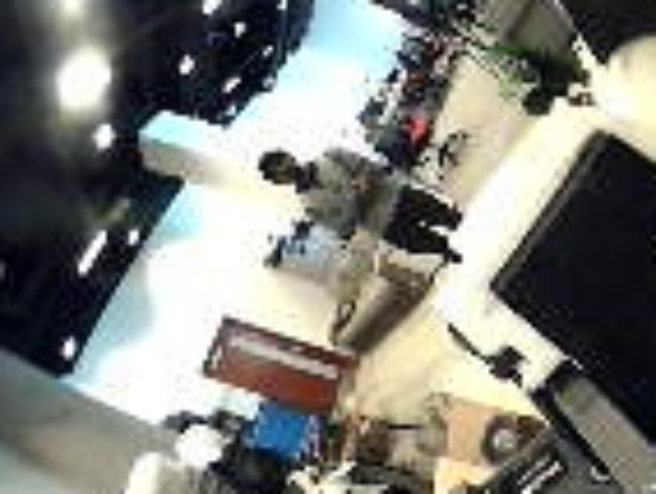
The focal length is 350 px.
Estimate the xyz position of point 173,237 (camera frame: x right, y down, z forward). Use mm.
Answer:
(-2040, -158, 4408)

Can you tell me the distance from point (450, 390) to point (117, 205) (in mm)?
4110

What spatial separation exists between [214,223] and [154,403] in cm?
244.8

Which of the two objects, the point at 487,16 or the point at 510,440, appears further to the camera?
the point at 487,16

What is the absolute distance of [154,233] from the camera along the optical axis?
437.8 centimetres

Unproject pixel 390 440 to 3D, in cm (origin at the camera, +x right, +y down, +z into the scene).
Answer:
(50.4, 155.8, 251.1)

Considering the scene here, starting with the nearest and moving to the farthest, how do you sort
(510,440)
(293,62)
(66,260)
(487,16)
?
(510,440), (487,16), (66,260), (293,62)

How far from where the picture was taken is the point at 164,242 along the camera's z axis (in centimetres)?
433.8

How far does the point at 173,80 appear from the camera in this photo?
404.4cm

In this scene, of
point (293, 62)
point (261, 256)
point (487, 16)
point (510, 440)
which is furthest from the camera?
point (293, 62)

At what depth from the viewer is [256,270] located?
445.1 centimetres

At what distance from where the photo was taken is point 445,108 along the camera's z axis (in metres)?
4.894

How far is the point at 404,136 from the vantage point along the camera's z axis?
434.1cm

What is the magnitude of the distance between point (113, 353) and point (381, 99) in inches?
207.33

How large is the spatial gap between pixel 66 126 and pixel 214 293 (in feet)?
8.086

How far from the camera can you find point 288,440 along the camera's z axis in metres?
1.879

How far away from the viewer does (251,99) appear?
5.716 meters

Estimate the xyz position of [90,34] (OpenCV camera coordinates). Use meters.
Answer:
(-2.236, -2.088, 2.659)

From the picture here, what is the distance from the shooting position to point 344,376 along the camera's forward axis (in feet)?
13.147

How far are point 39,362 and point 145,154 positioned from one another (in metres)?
2.508

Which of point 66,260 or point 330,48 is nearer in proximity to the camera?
point 66,260

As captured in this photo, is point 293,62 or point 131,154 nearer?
point 131,154

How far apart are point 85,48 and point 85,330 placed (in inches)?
116.19
